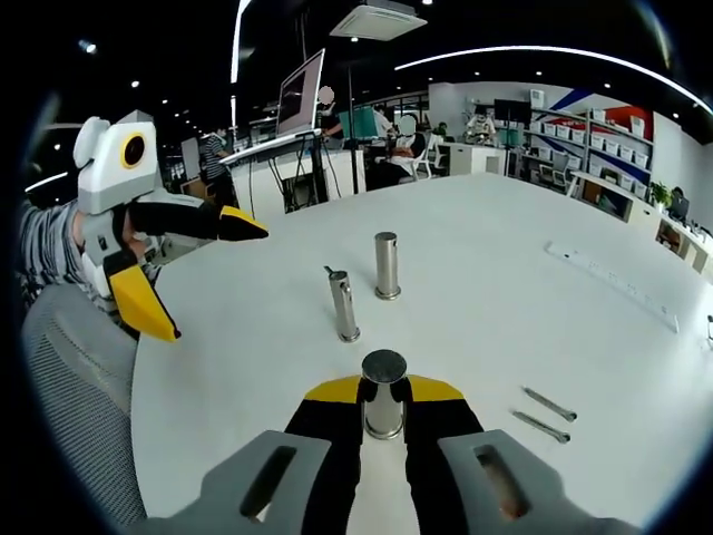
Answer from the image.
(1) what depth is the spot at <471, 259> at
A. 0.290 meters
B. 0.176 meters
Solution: A
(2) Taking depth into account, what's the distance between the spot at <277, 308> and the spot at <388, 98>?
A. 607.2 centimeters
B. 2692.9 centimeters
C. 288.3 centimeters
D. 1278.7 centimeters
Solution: A
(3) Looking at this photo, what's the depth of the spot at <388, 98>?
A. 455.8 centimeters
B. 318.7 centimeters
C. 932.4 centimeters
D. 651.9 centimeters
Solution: A
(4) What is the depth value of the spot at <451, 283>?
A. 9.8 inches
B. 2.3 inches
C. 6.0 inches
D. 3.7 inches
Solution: A
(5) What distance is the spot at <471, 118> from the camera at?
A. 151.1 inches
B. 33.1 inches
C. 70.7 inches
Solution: A
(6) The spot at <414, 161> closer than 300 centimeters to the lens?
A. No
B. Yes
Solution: B
